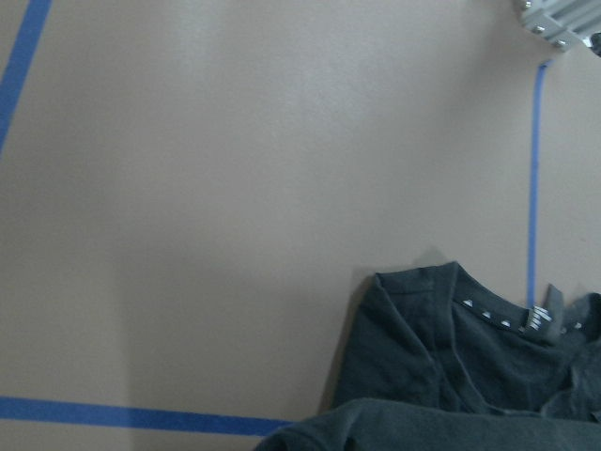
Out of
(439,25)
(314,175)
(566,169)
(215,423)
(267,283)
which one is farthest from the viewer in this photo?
(566,169)

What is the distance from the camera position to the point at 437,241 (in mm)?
337

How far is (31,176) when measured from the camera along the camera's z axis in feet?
0.73

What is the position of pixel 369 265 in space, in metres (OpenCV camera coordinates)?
(0.048, 0.026, 0.307)

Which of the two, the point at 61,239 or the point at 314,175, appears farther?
the point at 314,175

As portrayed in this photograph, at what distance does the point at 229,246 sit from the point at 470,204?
20.7 centimetres

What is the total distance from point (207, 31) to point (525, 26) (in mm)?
315

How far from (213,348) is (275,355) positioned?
1.54 inches

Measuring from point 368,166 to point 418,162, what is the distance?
0.157 ft

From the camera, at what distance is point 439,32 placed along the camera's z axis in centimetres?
37.0

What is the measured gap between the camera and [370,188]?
1.038ft

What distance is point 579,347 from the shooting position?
383mm

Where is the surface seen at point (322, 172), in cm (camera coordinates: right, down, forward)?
(1.5, -3.8, 30.1)

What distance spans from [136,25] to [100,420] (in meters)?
0.22

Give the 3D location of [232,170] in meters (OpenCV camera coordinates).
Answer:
(-0.043, -0.036, 0.272)

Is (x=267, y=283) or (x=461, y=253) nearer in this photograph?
(x=267, y=283)

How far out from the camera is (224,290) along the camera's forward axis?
259mm

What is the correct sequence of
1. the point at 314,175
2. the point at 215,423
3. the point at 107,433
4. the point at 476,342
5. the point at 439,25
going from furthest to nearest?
1. the point at 439,25
2. the point at 476,342
3. the point at 314,175
4. the point at 215,423
5. the point at 107,433

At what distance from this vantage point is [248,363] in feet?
0.85

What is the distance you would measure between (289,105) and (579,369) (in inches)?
13.21

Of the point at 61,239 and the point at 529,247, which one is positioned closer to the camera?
the point at 61,239

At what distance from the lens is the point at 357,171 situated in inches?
12.34

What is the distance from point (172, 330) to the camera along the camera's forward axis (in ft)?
0.80
